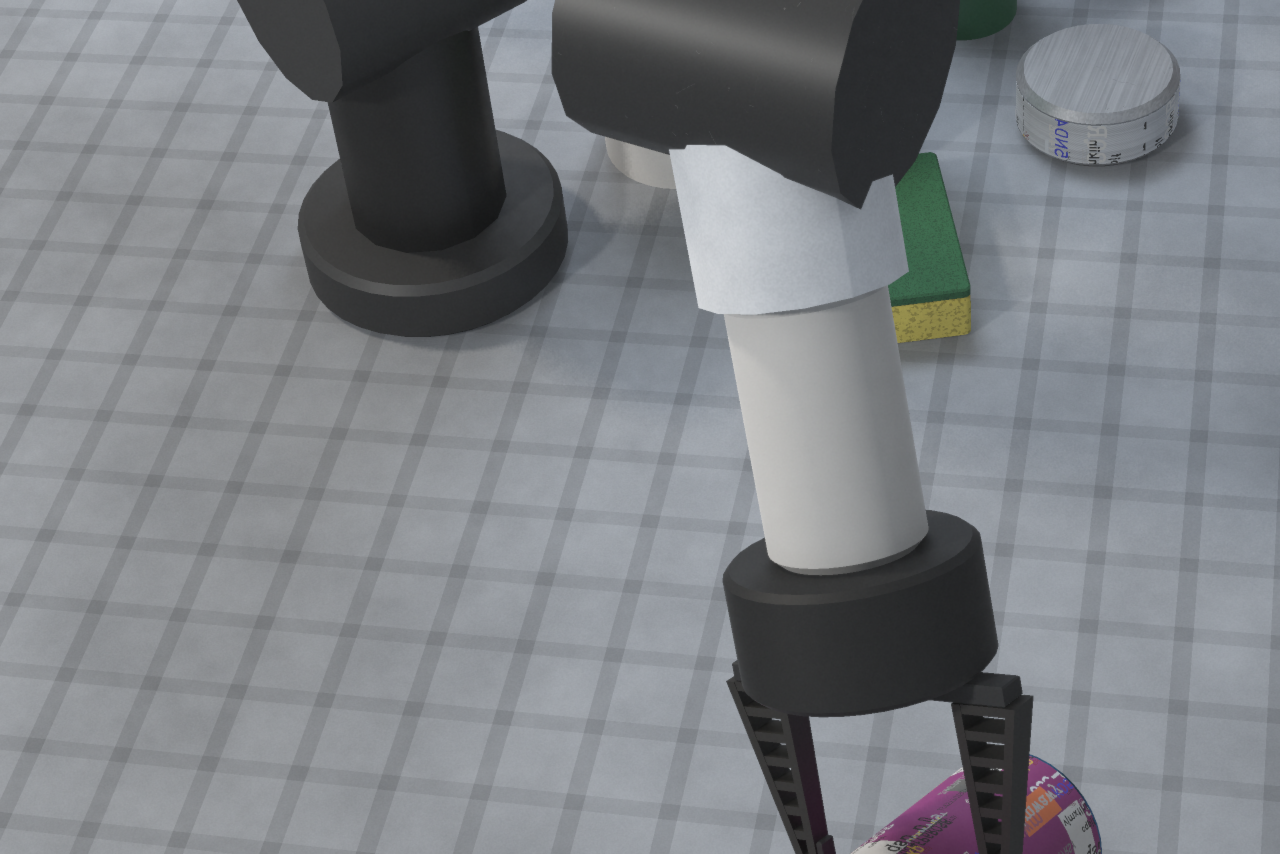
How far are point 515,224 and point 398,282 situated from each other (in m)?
0.07

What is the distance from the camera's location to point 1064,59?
1397mm

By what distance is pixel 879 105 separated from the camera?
684 millimetres

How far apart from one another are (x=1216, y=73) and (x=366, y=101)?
471mm

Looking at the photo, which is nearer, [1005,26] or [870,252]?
[870,252]

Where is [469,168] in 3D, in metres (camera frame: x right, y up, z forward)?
(-0.084, 0.128, 1.313)

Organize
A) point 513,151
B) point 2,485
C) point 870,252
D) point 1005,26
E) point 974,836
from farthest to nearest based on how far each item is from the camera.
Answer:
point 1005,26, point 513,151, point 2,485, point 974,836, point 870,252

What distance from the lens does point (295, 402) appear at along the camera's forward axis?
131.7 cm

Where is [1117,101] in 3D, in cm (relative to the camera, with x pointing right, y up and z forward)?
(24.6, 16.7, 136.8)

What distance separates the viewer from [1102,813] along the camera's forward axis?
3.584 ft

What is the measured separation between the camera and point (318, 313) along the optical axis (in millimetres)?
1363

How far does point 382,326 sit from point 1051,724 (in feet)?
1.34

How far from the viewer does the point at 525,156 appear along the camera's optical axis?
1382 millimetres

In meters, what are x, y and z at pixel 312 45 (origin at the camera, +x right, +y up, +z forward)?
(-0.151, 0.176, 1.228)

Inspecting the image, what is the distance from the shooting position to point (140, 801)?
114.5cm

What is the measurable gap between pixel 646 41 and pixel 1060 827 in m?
0.27

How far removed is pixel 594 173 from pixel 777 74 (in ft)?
2.51

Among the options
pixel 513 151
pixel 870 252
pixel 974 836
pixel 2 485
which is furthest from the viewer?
pixel 513 151

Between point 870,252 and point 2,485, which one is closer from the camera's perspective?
point 870,252

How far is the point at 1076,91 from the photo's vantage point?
1.38 metres

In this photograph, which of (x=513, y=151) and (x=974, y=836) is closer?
(x=974, y=836)

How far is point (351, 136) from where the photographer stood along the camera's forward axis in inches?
50.97

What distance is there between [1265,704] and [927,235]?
1.013 feet
